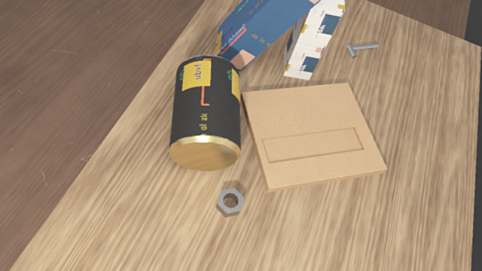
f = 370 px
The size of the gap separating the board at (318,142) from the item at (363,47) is 0.06 m.
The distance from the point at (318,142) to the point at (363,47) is 0.19 m.
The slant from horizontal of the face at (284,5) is 90°.
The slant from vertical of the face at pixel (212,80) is 88°.
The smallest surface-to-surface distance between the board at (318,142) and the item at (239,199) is 0.03 m.
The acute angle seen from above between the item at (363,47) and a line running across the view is 16°.
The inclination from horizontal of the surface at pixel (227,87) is 30°.
